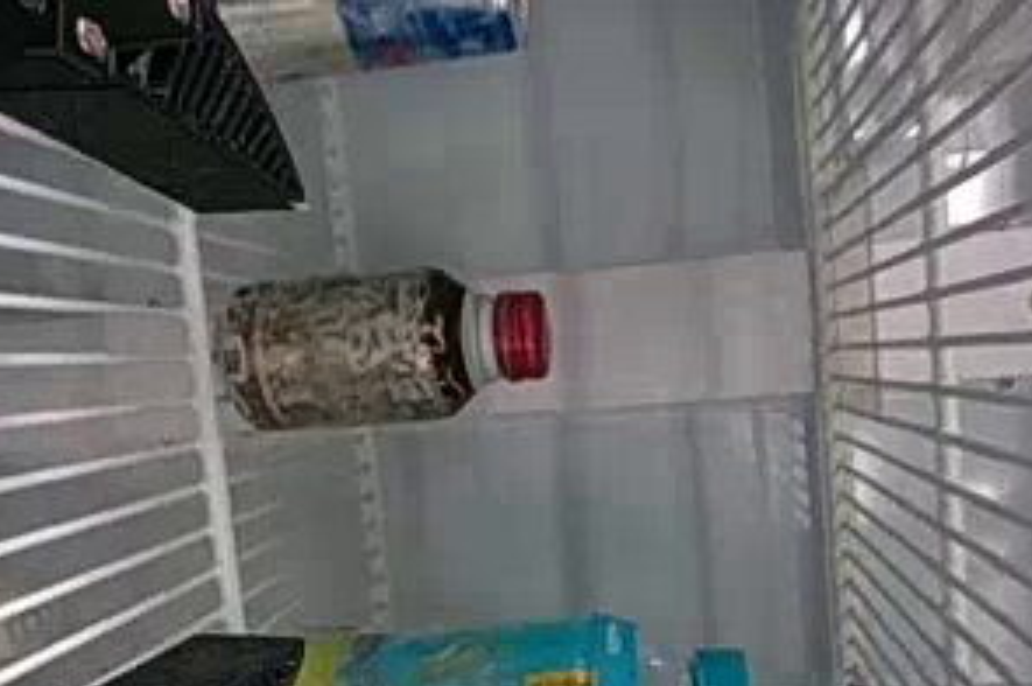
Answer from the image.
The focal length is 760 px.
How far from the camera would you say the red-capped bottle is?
11.7 inches
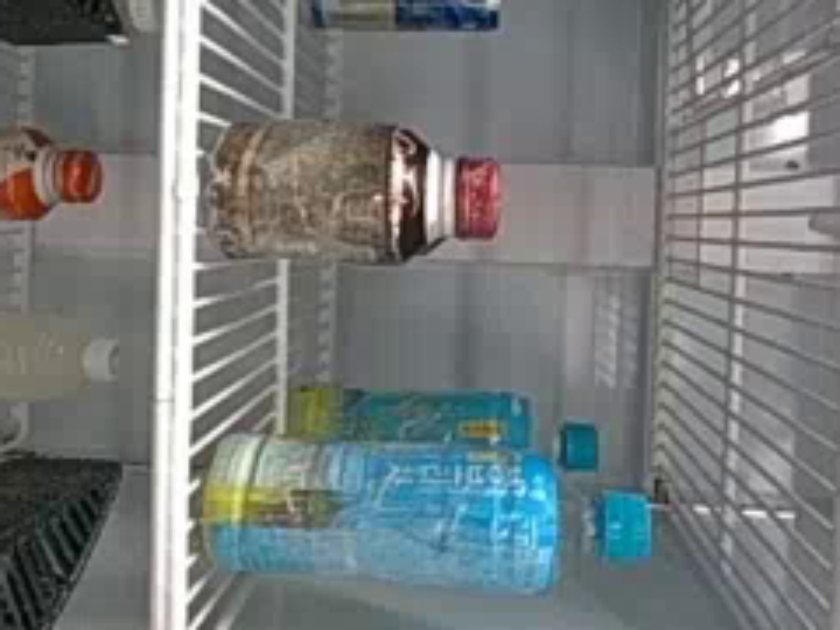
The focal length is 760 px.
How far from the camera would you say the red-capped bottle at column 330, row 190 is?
12.9 inches
